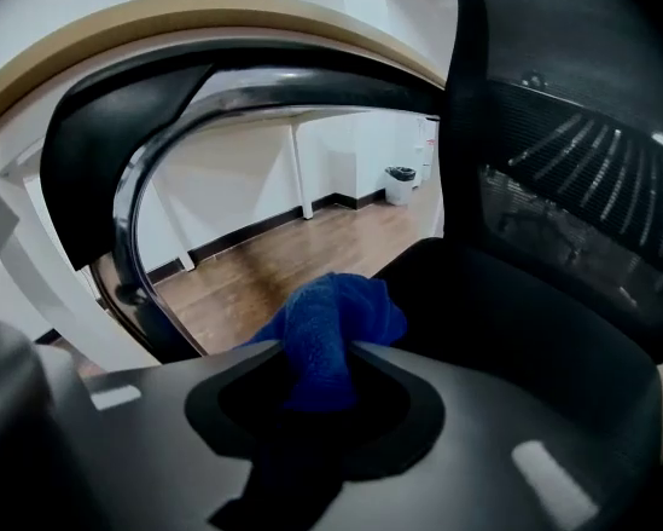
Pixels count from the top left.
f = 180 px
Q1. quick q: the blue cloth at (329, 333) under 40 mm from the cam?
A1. no

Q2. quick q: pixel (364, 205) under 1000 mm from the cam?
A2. no

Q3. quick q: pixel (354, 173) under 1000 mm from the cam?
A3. no

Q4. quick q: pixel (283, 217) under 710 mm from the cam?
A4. no

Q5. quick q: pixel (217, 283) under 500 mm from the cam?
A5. no

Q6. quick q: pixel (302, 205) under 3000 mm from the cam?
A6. yes

